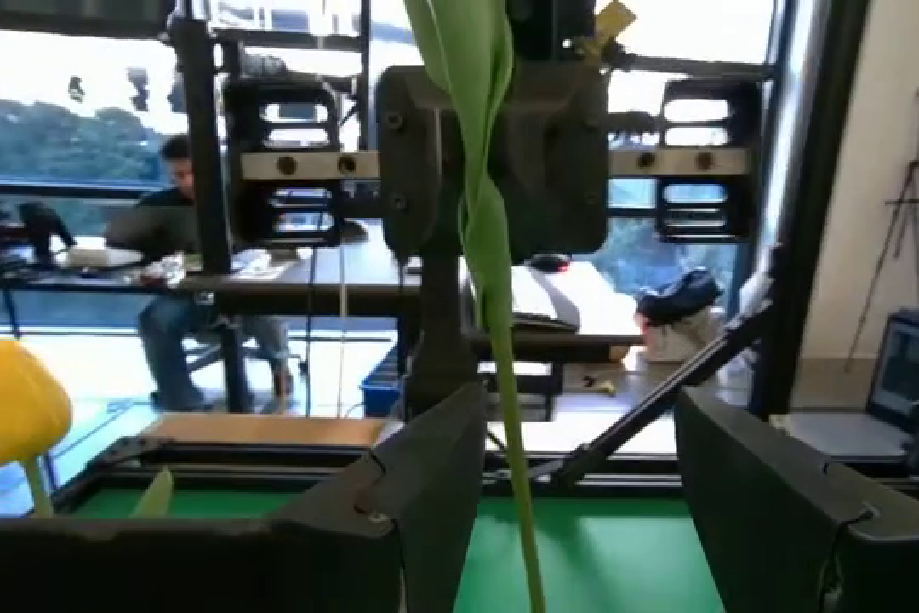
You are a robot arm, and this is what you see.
### Quick one: is the tulip at 29,407 leftward of the tool tip? Reply YES or NO.
YES

### Self-check: in my camera frame, up or down to aim at the tulip at 29,407?
down

### What distance along the pointing axis separates the jaws from the tulip at 29,407 (millimeters)?
74

